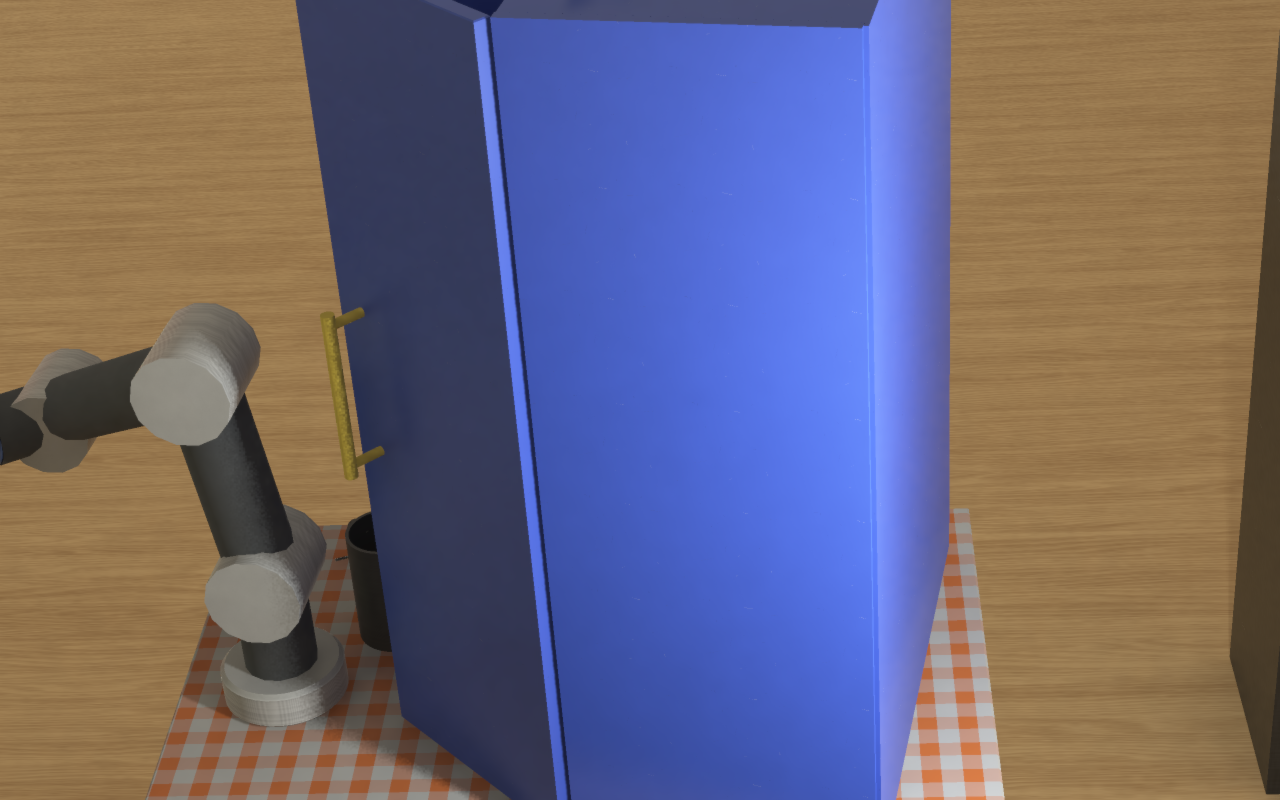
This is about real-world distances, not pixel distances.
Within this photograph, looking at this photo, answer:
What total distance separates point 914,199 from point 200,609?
7.501ft

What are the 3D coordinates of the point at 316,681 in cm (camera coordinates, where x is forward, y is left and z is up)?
(202.4, 27.4, -23.9)

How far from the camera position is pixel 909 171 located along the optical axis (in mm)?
1725

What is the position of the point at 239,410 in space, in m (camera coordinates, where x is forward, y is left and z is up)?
(1.913, 0.321, -0.008)

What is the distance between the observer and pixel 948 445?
2.130m

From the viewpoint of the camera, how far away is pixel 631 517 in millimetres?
1712

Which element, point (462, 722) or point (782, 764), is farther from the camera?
point (462, 722)

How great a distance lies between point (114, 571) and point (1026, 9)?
278.9cm

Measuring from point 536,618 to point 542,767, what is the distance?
152 millimetres

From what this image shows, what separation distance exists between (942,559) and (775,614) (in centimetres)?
45.0

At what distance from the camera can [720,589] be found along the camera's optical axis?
68.01 inches

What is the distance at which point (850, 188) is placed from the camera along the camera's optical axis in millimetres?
1534

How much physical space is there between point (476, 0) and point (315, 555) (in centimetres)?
49.0

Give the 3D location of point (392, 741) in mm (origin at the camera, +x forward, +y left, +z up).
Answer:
(2005, 208, -287)

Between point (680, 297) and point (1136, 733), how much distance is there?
199.6 cm

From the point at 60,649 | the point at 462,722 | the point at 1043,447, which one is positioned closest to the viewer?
the point at 462,722

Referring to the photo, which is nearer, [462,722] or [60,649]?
[462,722]

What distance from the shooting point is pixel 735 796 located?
1.828 m

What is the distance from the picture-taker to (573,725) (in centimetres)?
182.8

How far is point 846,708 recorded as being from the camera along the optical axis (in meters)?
1.759

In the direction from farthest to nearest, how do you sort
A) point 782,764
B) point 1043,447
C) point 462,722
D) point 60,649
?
point 1043,447 → point 60,649 → point 462,722 → point 782,764

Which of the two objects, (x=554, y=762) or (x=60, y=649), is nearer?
(x=554, y=762)

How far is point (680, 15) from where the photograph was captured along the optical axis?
4.964 ft
